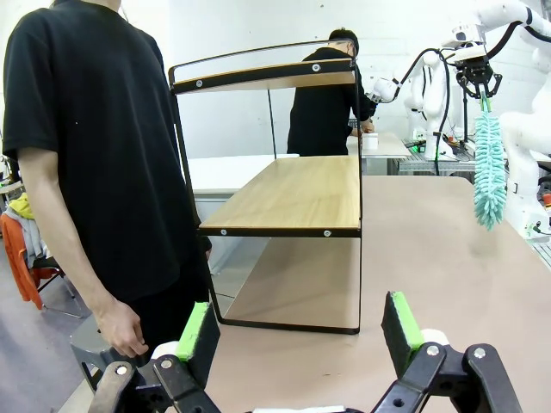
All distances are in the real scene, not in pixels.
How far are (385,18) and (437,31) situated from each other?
615 millimetres

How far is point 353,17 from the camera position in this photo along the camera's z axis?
285.8 centimetres

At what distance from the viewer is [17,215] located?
1.575m

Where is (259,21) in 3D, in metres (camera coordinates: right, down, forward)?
(-0.260, -2.316, 3.057)

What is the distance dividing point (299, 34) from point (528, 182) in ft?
10.144

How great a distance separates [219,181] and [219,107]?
4.662 ft

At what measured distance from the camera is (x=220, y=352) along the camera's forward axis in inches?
15.40

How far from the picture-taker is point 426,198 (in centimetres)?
83.8

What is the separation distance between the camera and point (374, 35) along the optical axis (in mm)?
2890

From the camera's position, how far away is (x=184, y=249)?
65.5 centimetres

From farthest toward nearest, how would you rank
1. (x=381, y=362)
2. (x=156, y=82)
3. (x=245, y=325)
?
(x=156, y=82)
(x=245, y=325)
(x=381, y=362)

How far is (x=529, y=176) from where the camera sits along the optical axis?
2.426ft

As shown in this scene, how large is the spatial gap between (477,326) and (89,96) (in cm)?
70.0

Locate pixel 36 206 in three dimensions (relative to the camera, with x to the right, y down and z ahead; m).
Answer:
(-0.392, -0.024, 0.386)

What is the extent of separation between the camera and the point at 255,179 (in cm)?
56.5

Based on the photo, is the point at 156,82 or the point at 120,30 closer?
the point at 120,30

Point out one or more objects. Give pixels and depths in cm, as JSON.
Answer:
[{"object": "shelf", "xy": [293, 194], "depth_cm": 47.0}]

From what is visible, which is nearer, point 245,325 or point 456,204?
point 245,325
